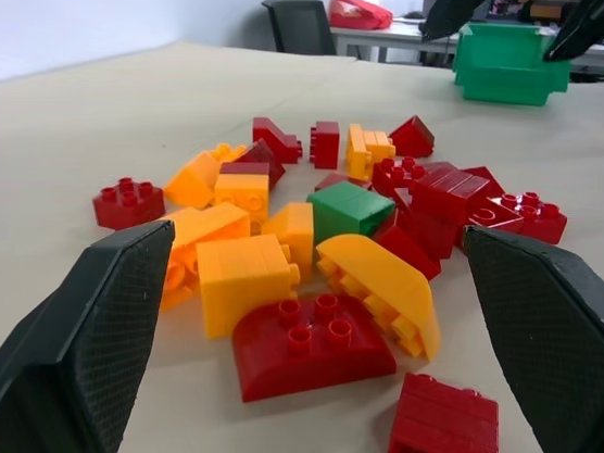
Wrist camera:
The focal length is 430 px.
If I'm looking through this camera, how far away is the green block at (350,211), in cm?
About 21.2 cm
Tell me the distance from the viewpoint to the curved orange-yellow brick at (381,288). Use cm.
About 16.3 cm
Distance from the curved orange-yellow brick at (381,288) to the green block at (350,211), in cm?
About 5.7 cm
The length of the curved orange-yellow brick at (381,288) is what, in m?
About 0.058 m
